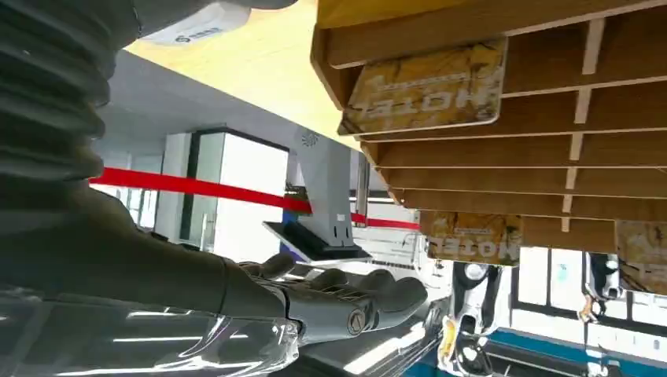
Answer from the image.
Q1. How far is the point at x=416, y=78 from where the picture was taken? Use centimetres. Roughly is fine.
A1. 12 cm

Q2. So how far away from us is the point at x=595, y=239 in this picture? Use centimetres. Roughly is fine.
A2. 21 cm

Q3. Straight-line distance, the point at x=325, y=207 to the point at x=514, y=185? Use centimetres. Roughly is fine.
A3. 127 cm

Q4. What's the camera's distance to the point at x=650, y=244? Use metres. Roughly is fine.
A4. 0.17 m

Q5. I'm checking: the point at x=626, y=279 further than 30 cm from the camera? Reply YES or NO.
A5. NO

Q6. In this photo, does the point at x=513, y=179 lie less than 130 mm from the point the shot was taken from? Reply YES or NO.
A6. NO

